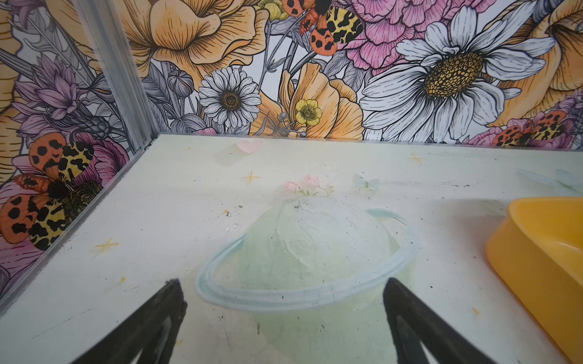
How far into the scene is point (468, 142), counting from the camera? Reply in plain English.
Along the camera's viewing axis, point (468, 142) is 49.8 centimeters out.
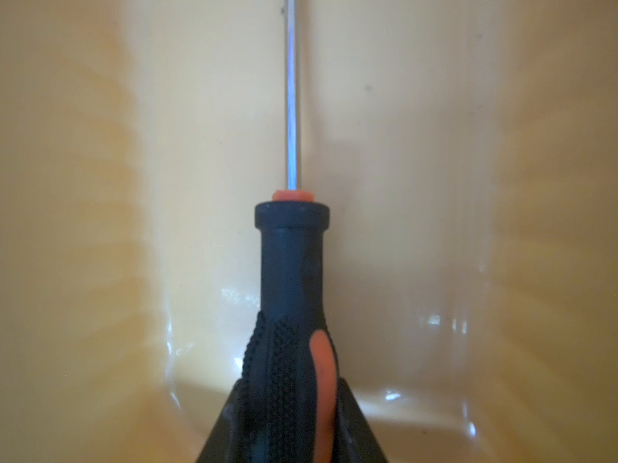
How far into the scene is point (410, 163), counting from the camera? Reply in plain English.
Along the camera's viewing axis, point (410, 163) is 9.9 centimeters out.
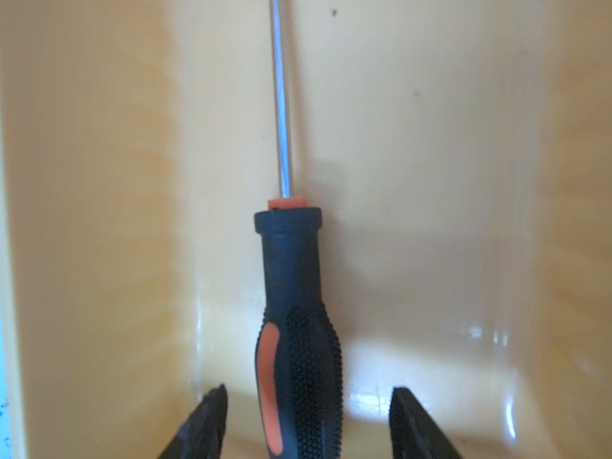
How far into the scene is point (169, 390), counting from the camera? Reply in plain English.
Along the camera's viewing axis, point (169, 390) is 14.2 centimeters out.
